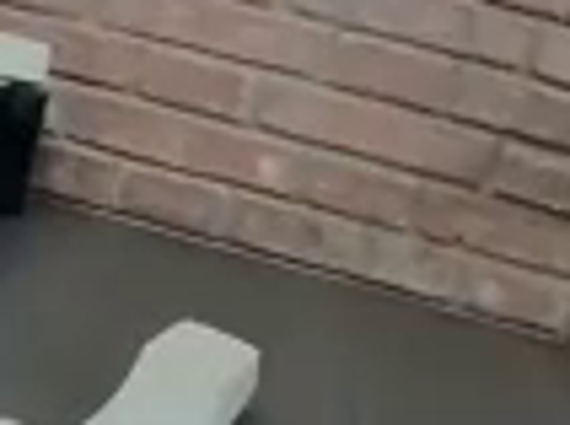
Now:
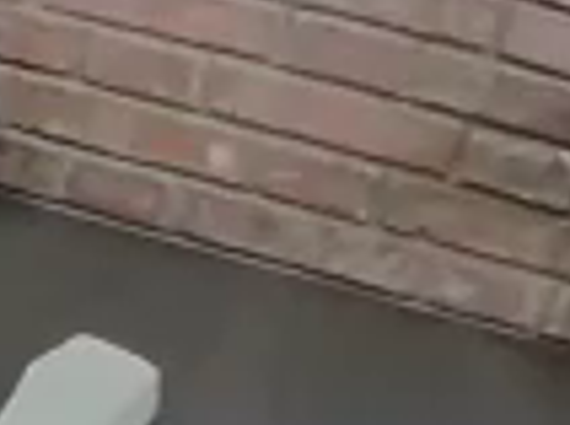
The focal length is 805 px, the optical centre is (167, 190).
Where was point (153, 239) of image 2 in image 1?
[204, 246]
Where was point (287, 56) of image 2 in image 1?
[332, 73]
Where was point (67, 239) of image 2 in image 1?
[126, 246]
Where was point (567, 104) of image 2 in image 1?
out of view
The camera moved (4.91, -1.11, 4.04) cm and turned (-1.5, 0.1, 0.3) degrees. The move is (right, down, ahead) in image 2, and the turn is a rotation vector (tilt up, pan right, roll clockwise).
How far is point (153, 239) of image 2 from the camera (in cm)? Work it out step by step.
Match in image 1: (204, 246)
Lens distortion: small
With the camera's turn undone = (204, 246) rotated by (1.5, -0.1, -0.3) degrees = (203, 225)
Disparity in x = 203 − 153 = 50 px
Pixels from centre = 203 − 167 = 36 px
Depth = (focal length × move right − pixels from centre × move ahead) ÷ disparity = (805 × 4.91 − 36 × 4.04) ÷ 50 = (3952.55 − 145.44) ÷ 50 = 3807.11 ÷ 50 = 76.1 cm
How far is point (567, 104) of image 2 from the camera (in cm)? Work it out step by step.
Match in image 1: out of view, so can't triangulate
Depth ≈ 69.2 cm
